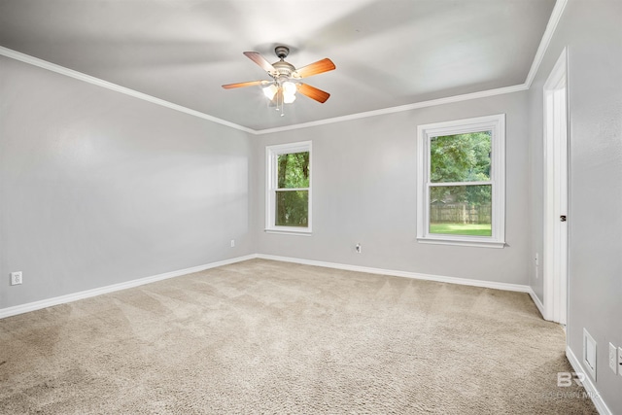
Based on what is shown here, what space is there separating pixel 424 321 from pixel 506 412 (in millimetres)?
1177

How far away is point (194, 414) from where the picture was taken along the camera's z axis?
1.44 m

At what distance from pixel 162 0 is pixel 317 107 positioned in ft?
8.30

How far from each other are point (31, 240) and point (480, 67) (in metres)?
5.01

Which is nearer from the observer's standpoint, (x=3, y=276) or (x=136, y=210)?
(x=3, y=276)

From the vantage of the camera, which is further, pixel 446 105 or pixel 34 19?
pixel 446 105

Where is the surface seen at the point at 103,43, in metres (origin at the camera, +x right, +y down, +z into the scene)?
(-1.88, -1.49, 2.57)

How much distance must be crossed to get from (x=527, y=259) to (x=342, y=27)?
340 centimetres

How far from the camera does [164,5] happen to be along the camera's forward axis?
208 cm

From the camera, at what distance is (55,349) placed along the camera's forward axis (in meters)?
2.11

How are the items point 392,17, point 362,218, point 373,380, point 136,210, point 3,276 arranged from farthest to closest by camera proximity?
1. point 362,218
2. point 136,210
3. point 3,276
4. point 392,17
5. point 373,380

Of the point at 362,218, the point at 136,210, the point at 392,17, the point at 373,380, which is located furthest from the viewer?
the point at 362,218

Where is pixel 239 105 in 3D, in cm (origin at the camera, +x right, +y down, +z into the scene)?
(-106, -152, 423)

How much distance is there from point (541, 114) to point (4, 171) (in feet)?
17.0

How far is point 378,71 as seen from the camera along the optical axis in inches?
123

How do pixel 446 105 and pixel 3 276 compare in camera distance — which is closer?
pixel 3 276

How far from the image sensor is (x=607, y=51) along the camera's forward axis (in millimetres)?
1386

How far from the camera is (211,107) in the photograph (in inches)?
170

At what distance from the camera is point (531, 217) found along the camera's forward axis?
333cm

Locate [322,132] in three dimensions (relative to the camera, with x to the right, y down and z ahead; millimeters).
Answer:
(196, -1312, 4980)

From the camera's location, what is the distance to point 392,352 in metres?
2.07

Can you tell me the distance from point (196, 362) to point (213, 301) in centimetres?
125

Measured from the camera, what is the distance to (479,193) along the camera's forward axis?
385cm
